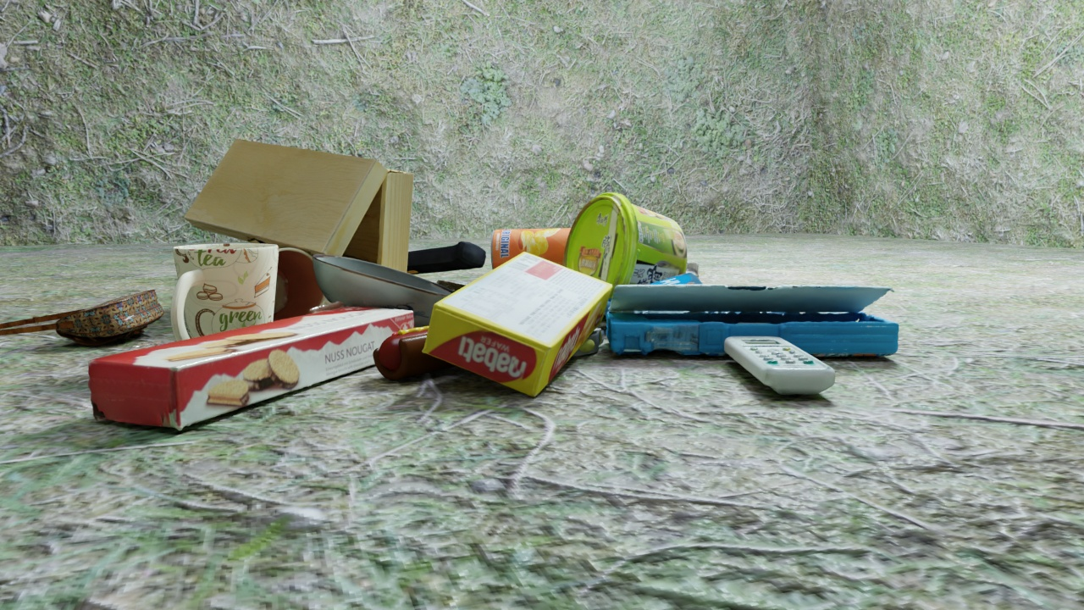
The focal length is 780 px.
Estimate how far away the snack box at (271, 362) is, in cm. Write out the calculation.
Opposite edges: (88, 389), (414, 319)
Real size across the view ≈ 25.1 cm
Apparent size = √((414 − 88)² + (389 − 319)²) = 333 px
Distance from the camera = focal length × real size / apparent size = 780 × 25.1 / 333 = 58.8 cm
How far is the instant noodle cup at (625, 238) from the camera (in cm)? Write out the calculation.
Opposite edges: (566, 240), (685, 241)
Real size across the view ≈ 14.1 cm
Apparent size = √((685 − 566)² + (241 − 240)²) = 119 px
Distance from the camera = focal length × real size / apparent size = 780 × 14.1 / 119 = 92.4 cm
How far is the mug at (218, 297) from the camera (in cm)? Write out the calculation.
Opposite edges: (174, 293), (276, 292)
Real size across the view ≈ 8.3 cm
Apparent size = √((276 − 174)² + (293 − 292)²) = 102 px
Distance from the camera = focal length × real size / apparent size = 780 × 8.3 / 102 = 63.5 cm
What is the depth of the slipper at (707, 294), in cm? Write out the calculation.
Opposite edges: (612, 292), (804, 292)
Real size across the view ≈ 19.9 cm
Apparent size = 804 − 612 = 192 px
Distance from the camera = focal length × real size / apparent size = 780 × 19.9 / 192 = 80.8 cm
